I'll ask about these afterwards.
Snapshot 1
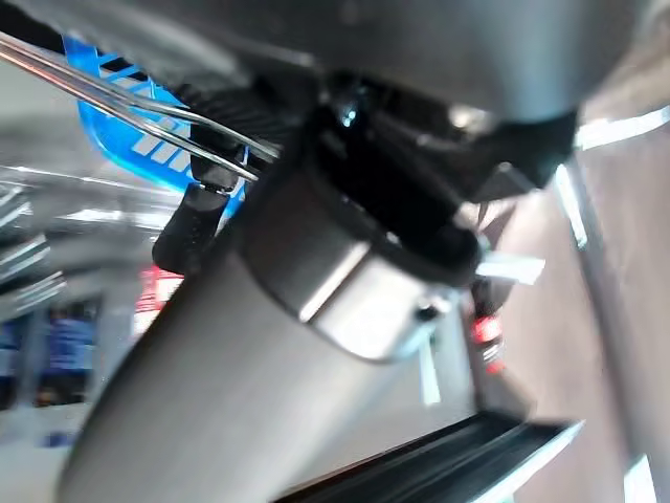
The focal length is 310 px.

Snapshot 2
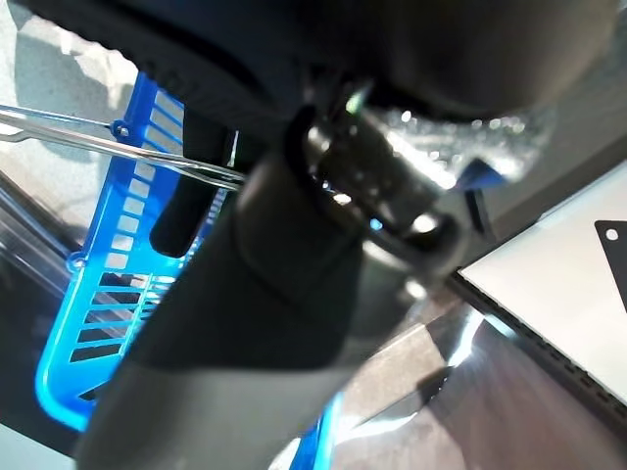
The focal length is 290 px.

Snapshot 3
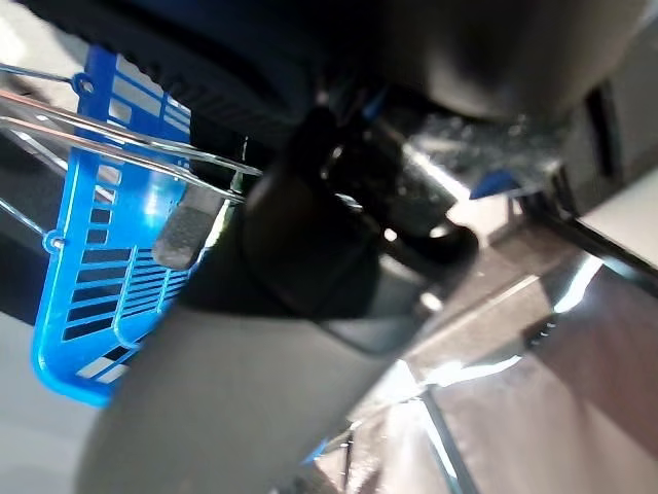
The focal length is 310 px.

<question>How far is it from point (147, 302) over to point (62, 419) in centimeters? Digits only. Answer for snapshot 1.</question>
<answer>27</answer>
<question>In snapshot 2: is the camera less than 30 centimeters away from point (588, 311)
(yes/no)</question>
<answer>No</answer>
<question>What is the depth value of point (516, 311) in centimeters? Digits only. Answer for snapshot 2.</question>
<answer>46</answer>
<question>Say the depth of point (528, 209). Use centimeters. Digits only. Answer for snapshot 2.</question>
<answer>52</answer>
